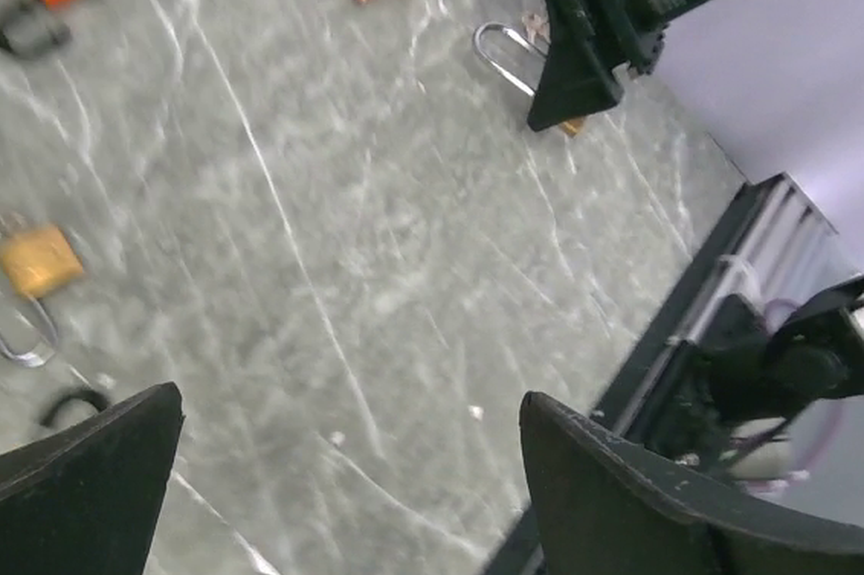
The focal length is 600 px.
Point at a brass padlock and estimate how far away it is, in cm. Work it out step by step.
Position in the image: (37, 260)
Edges: (2, 266), (61, 232)
Size in pixels = √((61 − 2)² + (266 − 232)²) = 68 px
True size ≈ 3.6 cm
Depth = focal length × true size / size in pixels = 600 × 3.6 / 68 = 31.8 cm
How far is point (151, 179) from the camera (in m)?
0.379
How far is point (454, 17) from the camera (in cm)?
51.7
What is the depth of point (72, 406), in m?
0.329
